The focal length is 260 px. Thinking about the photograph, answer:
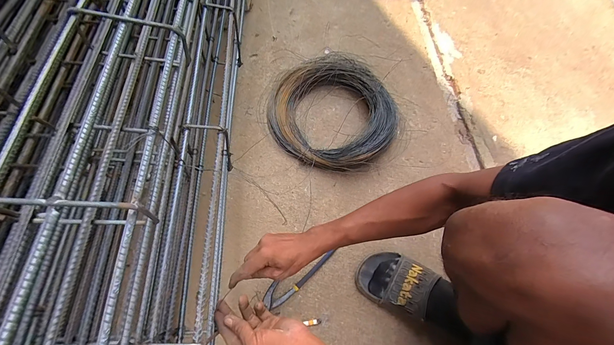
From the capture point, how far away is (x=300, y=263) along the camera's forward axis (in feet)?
1.366

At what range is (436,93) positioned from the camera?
0.792 metres

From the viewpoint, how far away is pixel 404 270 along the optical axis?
1.712 ft

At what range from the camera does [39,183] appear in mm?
300

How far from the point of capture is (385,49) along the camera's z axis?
2.743ft

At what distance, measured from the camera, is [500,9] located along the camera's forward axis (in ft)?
3.063

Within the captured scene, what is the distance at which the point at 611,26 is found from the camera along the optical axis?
0.917m

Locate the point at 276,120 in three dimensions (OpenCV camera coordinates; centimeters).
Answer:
(-7.8, -13.6, 68.1)

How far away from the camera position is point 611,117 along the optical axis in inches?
28.98

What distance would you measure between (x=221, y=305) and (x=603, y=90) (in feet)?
3.846

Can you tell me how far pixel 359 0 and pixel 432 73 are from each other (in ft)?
1.331

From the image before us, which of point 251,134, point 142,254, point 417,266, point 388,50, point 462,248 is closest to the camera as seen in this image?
point 462,248

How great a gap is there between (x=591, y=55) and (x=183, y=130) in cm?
124.5

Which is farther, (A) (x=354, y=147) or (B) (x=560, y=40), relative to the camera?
(B) (x=560, y=40)

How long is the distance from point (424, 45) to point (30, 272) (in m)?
1.028

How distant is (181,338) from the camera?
1.286 feet

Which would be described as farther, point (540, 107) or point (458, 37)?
point (458, 37)

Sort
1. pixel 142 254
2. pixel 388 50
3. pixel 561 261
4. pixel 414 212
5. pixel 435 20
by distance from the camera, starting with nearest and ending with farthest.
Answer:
pixel 561 261
pixel 142 254
pixel 414 212
pixel 388 50
pixel 435 20

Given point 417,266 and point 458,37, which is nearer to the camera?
point 417,266

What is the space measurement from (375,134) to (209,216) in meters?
0.421

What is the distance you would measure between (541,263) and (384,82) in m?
0.674

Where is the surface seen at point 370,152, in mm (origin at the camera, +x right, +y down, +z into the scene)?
(147, -46, 605)

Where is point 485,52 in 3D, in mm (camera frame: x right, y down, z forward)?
(577, -389, 850)
